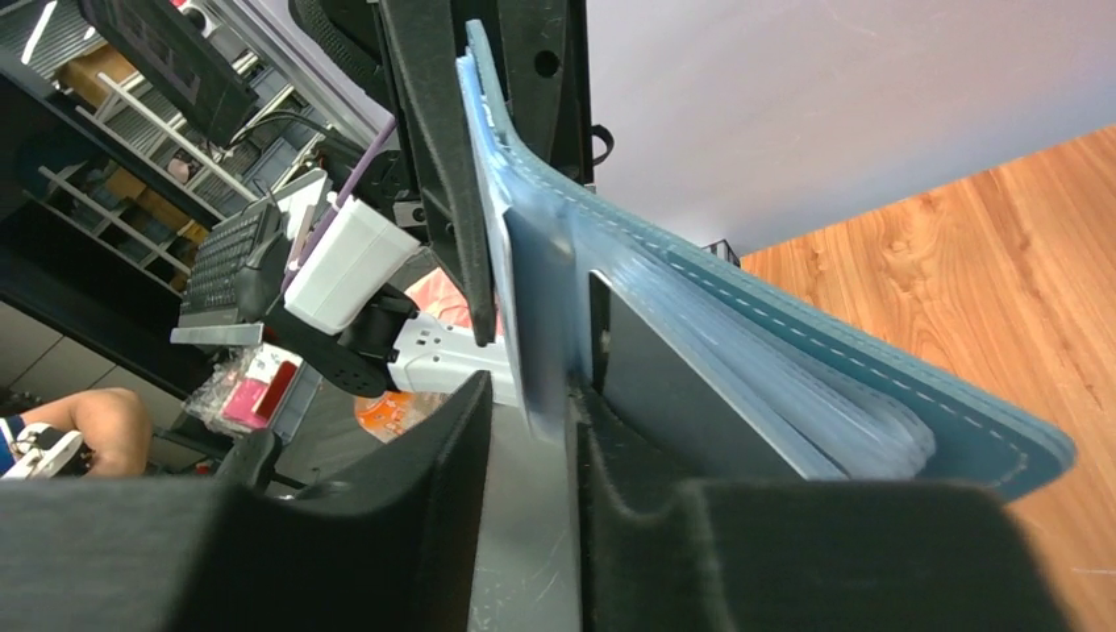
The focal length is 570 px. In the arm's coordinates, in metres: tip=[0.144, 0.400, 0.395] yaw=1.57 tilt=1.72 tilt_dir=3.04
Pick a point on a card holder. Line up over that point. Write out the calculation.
Card holder: pixel (1002, 450)
Going straight down, the gripper lands at: (530, 387)
Gap right in the image ≈ 0.084 m
Gap up in the image ≈ -0.051 m
Image right, in the arm's axes = (cos(yaw), sin(yaw)) = (cos(1.57), sin(1.57)) = (0.001, 1.000)
Image up, in the arm's axes = (-sin(yaw), cos(yaw)) = (-1.000, 0.001)
Move = gap right × image right + gap up × image up = 0.084 × (0.001, 1.000) + (-0.051) × (-1.000, 0.001) = (0.051, 0.084) m
Target = tip + move = (0.144, 0.400) + (0.051, 0.084) = (0.195, 0.484) m
Distance to move = √(0.051² + 0.084²) = 0.098 m
Lined up before the move (within 0.02 m)? 0.098 ≥ 0.02, so no
